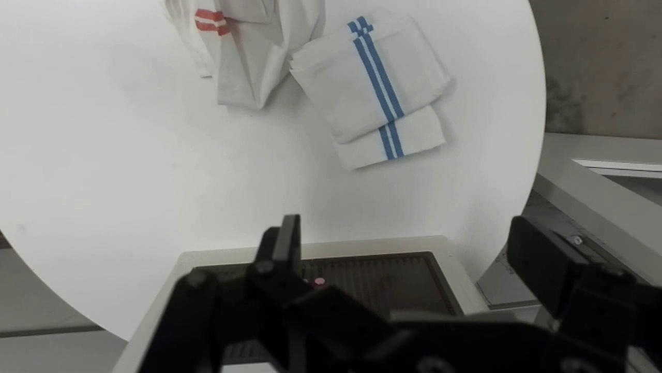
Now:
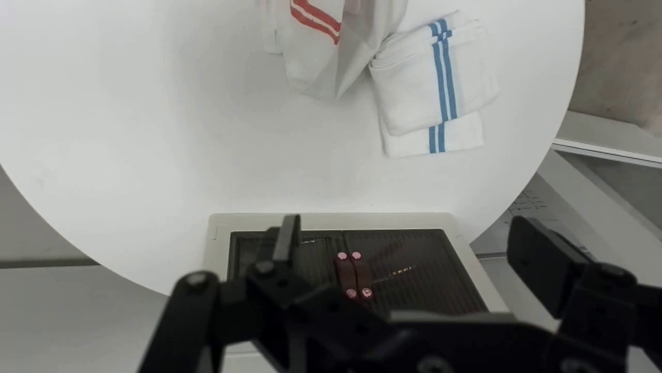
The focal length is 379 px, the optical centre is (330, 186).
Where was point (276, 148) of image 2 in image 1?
[232, 175]
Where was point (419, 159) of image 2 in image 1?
[382, 170]
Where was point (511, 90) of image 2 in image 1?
[468, 82]
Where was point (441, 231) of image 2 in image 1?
[430, 254]
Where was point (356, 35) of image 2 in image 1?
[266, 39]
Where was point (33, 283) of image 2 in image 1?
[47, 349]
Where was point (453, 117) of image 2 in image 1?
[399, 114]
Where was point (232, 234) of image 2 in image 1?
[196, 270]
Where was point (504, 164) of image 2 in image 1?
[490, 169]
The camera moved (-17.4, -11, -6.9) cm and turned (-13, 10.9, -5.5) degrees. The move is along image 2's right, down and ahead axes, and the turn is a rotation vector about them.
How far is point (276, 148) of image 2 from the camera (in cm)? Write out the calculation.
Same point in image 1: (232, 175)
Lens distortion: small
Without the rotation = (232, 175) rotated by (13, -10.9, 5.5) degrees = (151, 68)
Parallax in x = 151 - 276 = -125 px
Pixels from centre = 151 - 330 = -179 px
Depth = (focal length · move right - pixels from centre · move ahead) / parallax = (379 · (-17.4) - (-179) · (-6.9)) / (-125) = (-6594.6 - 1235.1) / (-125) = -7829.7 / (-125) = 62.6 cm
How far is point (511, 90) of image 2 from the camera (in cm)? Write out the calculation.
Same point in image 1: (468, 82)
Lens distortion: small
Without the rotation = (468, 82) rotated by (13, -10.9, 5.5) degrees = (413, 2)
Parallax in x = 413 - 511 = -98 px
Pixels from centre = 413 - 330 = 83 px
Depth = (focal length · move right - pixels from centre · move ahead) / parallax = (379 · (-17.4) - 83 · (-6.9)) / (-98) = (-6594.6 - (-572.7)) / (-98) = -6021.9 / (-98) = 61.4 cm
